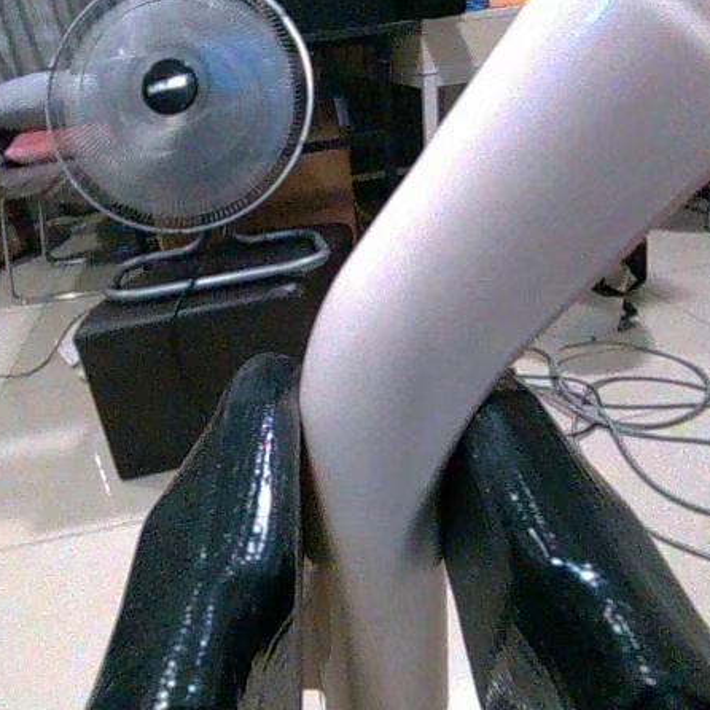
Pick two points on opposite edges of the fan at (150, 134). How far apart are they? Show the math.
Physical size ≈ 40.6 cm
Opposite edges: (55, 151), (311, 106)
Size in pixels = √((311 - 55)² + (151 - 106)²) = 260 px
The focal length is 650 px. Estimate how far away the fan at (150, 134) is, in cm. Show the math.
Distance from the camera = focal length × physical size / size in pixels = 650 × 40.6 / 260 = 101.5 cm
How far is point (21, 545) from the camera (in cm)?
97.8
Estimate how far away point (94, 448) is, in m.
1.169
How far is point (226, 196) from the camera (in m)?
1.011
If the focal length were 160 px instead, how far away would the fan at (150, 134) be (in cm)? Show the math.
Distance from the camera = focal length × physical size / size in pixels = 160 × 40.6 / 260 = 25.0 cm
